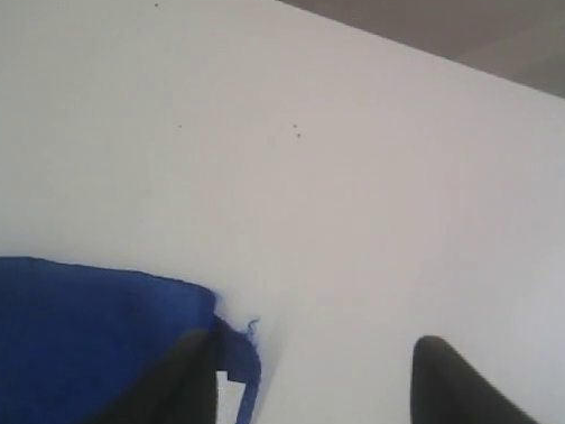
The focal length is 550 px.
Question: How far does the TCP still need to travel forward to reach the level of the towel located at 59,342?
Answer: Around 10.0 cm

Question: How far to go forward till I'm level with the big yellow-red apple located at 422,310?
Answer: Not in view

